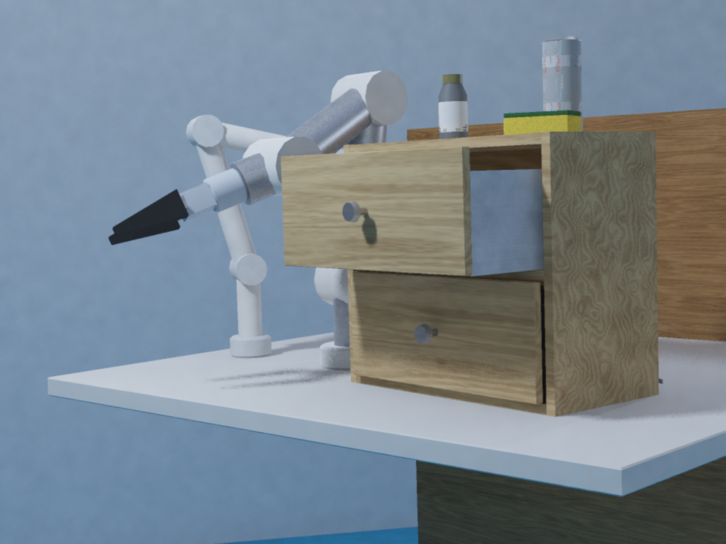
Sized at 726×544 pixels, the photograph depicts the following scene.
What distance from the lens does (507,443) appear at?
137.8 cm

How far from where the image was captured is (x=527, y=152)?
5.921ft

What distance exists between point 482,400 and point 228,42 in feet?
9.066

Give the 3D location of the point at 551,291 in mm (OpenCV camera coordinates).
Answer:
(232, 24, 1512)

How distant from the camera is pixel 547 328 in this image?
1521mm

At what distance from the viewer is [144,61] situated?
13.443ft

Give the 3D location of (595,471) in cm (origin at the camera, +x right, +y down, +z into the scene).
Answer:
(24.0, 20.6, 127.0)

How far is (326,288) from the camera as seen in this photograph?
6.480ft

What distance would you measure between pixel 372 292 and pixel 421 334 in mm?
144

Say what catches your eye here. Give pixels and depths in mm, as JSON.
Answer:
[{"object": "sponge", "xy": [541, 122], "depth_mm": 1610}]

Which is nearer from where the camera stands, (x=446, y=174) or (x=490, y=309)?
(x=446, y=174)

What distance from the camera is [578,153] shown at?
153.1cm

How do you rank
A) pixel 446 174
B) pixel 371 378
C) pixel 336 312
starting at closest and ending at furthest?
1. pixel 446 174
2. pixel 371 378
3. pixel 336 312

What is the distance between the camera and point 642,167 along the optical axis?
1.612m

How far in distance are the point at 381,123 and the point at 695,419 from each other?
0.727 metres

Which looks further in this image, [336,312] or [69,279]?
[69,279]

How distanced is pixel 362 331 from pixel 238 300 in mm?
407

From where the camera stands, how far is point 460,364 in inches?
64.17
